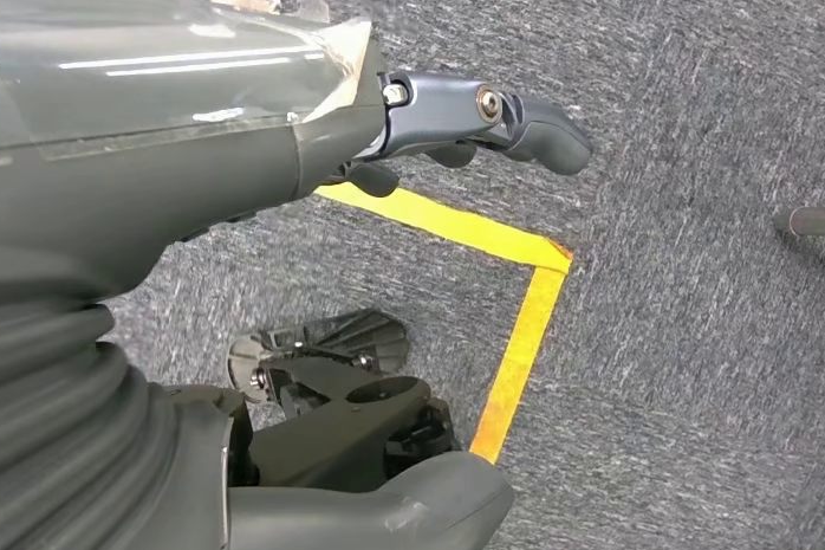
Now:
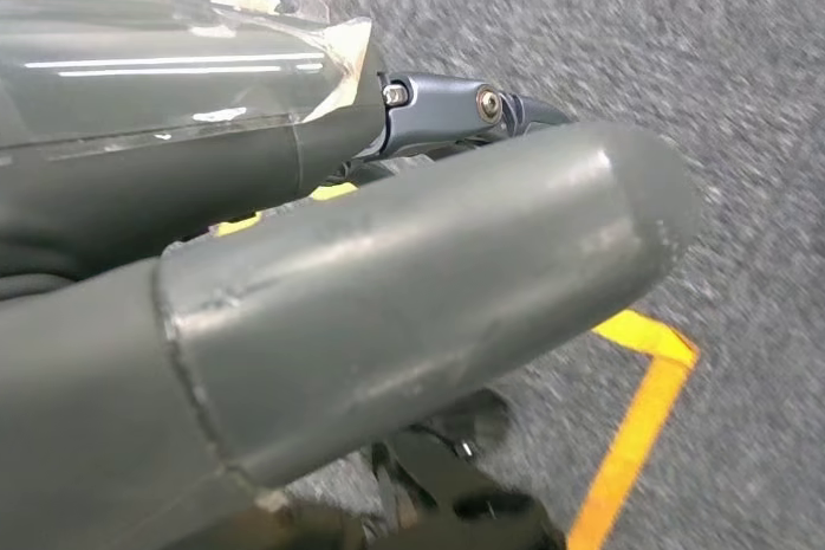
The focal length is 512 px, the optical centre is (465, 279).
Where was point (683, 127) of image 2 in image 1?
[543, 47]
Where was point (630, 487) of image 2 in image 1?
[524, 388]
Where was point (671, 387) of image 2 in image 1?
[552, 293]
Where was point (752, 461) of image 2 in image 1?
[625, 350]
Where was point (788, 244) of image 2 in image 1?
[641, 154]
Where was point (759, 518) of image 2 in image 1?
[633, 397]
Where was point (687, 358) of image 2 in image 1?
[563, 265]
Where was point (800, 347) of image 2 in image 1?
[656, 245]
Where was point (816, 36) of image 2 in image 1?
out of view
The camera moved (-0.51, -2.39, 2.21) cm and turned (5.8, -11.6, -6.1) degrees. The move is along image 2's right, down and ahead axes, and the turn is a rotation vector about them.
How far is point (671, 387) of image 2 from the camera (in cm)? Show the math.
Match in image 1: (552, 293)
Lens distortion: small
Corrected for the turn = (552, 293) rotated by (-5.8, 11.6, 6.1) degrees = (660, 363)
Disparity in y = 363 - 387 = -24 px
Pixels from centre = 363 - 279 = 84 px
Depth = (focal length * move down - pixels from centre * move ahead) / disparity = (512 * (-2.39) - 84 * 2.21) / (-24) = (-1223.68 - 185.64) / (-24) = -1409.32 / (-24) = 58.7 cm
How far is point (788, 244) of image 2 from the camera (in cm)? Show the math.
Match in image 1: (641, 154)
Lens distortion: small
Corrected for the turn = (641, 154) rotated by (-5.8, 11.6, 6.1) degrees = (774, 225)
Disparity in y = 225 - 244 = -19 px
Pixels from centre = 225 - 279 = -54 px
Depth = (focal length * move down - pixels from centre * move ahead) / disparity = (512 * (-2.39) - (-54) * 2.21) / (-19) = (-1223.68 - (-119.34)) / (-19) = -1104.34 / (-19) = 58.1 cm
